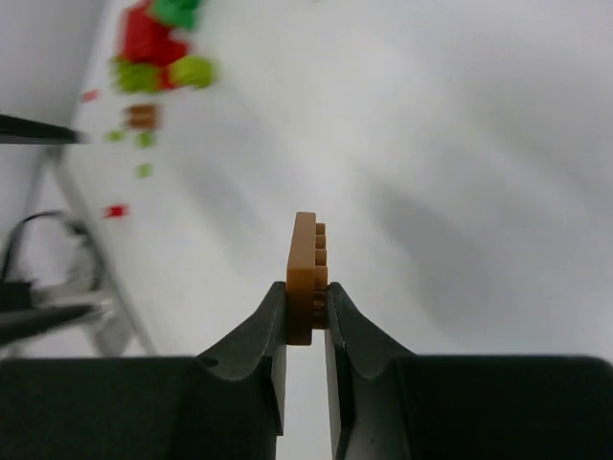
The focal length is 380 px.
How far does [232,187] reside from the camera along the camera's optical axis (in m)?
0.389

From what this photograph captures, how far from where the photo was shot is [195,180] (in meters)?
0.427

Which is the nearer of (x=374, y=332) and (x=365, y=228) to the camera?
(x=374, y=332)

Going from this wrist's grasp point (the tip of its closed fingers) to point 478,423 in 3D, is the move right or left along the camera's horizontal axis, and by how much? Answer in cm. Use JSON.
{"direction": "right", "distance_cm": 1.6}

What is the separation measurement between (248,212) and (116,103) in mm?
307

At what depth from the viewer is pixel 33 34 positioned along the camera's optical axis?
58.1 cm

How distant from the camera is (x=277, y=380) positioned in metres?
0.082

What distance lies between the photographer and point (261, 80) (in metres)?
0.357

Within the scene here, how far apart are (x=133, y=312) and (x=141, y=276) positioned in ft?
0.198

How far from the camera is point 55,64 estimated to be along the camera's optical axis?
0.627 m

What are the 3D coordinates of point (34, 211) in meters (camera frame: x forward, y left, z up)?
(0.721, 0.541, 0.045)

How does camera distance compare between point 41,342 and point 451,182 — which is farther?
point 41,342

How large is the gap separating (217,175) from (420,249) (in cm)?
23.4

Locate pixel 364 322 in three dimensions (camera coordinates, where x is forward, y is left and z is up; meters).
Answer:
(0.101, -0.014, -0.024)

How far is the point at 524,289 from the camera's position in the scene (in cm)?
23.2

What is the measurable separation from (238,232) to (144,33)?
0.827ft

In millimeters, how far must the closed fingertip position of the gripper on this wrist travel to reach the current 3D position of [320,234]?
29

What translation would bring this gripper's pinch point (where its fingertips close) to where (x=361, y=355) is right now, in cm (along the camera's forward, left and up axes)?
(-7.1, -1.3, -0.3)

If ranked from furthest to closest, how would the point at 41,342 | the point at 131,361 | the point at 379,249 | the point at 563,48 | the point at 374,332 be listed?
1. the point at 41,342
2. the point at 379,249
3. the point at 563,48
4. the point at 374,332
5. the point at 131,361

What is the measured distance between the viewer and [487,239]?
0.800ft

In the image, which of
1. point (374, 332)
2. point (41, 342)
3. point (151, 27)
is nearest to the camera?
point (374, 332)

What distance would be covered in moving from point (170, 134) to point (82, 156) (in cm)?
24.8

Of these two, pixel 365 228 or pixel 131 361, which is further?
pixel 365 228

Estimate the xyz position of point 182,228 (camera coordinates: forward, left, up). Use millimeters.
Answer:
(446, 155, 7)

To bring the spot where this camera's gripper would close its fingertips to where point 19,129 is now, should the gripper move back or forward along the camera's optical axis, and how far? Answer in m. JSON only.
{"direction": "forward", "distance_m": 0.025}

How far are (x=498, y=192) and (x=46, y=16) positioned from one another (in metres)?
0.698

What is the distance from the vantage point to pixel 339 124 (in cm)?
30.7
